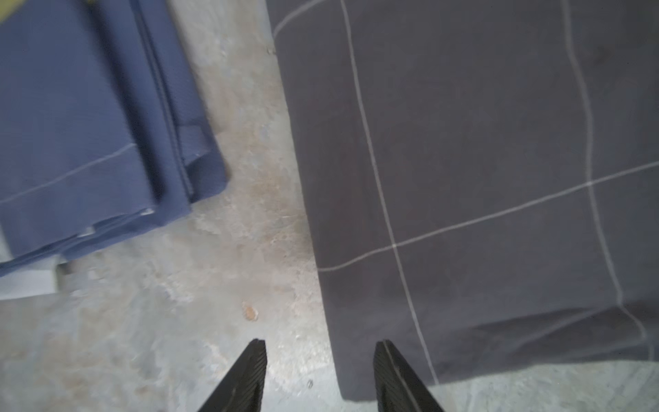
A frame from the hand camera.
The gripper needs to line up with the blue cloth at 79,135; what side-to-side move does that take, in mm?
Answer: 127 mm to the left
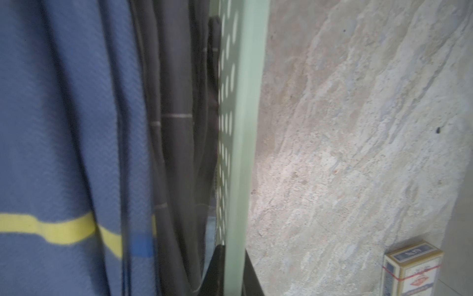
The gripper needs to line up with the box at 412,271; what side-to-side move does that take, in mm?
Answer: 218 mm to the right
